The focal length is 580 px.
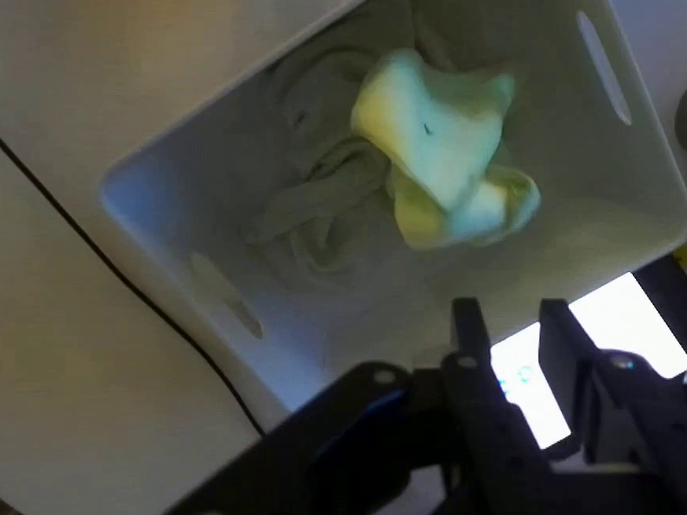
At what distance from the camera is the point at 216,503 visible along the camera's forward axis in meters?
0.09

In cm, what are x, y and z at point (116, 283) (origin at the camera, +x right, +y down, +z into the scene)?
(-24.7, 2.8, 66.5)

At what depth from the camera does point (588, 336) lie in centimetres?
13.6

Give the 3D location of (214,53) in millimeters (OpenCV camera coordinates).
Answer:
(-118, -189, 553)

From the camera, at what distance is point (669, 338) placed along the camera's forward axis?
57.2 centimetres

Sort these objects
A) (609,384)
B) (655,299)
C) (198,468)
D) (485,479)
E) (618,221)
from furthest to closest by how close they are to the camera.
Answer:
(198,468) → (655,299) → (618,221) → (609,384) → (485,479)

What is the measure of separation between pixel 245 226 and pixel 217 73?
0.15 m

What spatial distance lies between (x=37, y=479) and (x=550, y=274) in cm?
70.5

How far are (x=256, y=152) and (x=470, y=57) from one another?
223mm

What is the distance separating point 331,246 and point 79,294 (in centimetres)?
29.0

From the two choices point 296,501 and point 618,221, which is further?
point 618,221

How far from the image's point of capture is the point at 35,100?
581 millimetres

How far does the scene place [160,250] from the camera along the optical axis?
475 mm

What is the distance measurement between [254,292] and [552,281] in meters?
0.28

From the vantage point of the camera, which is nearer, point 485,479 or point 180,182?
point 485,479

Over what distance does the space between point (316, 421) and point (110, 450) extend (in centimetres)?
75.8

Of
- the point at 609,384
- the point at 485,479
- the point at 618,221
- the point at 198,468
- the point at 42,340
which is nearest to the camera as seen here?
the point at 485,479

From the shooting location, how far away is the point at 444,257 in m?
0.60

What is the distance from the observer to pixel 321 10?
530mm

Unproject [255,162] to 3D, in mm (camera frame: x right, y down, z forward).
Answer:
(-84, -93, 574)

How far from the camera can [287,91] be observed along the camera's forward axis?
52.9 centimetres

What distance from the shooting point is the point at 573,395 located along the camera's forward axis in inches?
5.29

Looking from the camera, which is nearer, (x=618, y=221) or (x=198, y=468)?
(x=618, y=221)
